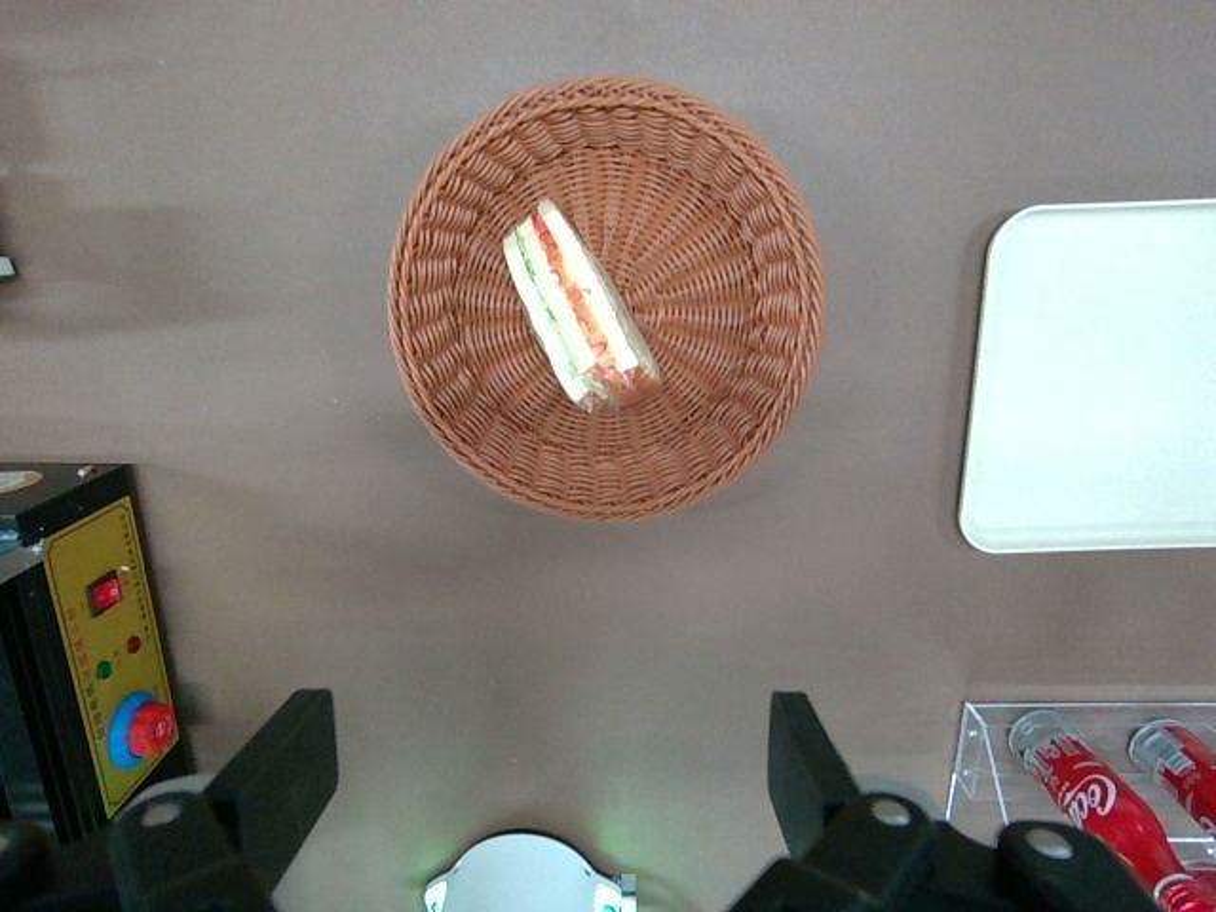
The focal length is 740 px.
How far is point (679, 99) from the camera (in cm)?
45.1
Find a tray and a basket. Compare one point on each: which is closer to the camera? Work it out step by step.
Tray: at (1091, 437), depth ≈ 56.9 cm
Basket: at (694, 219), depth ≈ 51.3 cm
Compare the depths: 51.3 < 56.9
Closer: basket
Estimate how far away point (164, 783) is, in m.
0.628
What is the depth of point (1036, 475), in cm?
57.9
